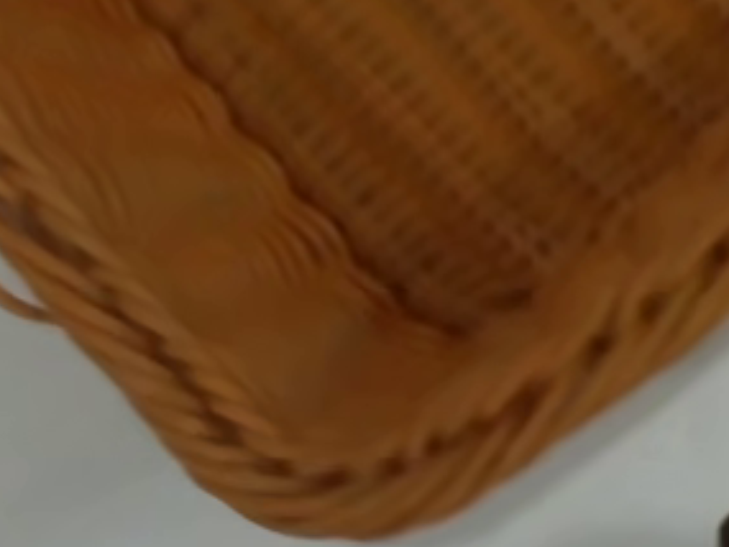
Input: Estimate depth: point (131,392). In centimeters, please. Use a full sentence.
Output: The range from the camera to point (131,392) is 25.7 centimeters.
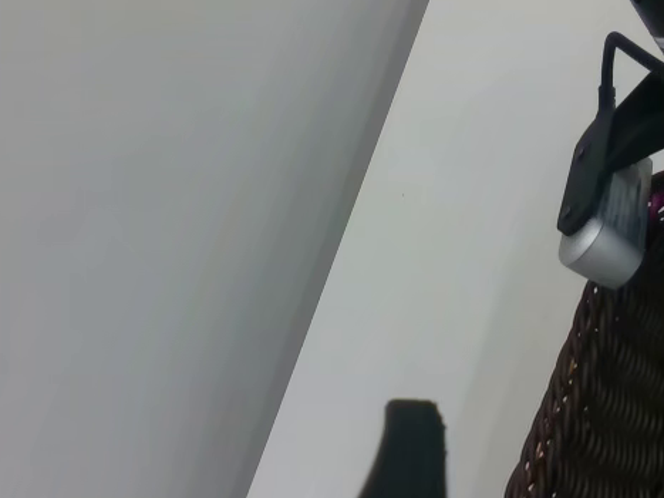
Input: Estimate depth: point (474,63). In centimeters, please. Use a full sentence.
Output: The range from the camera to point (474,63) is 68.2 centimeters.
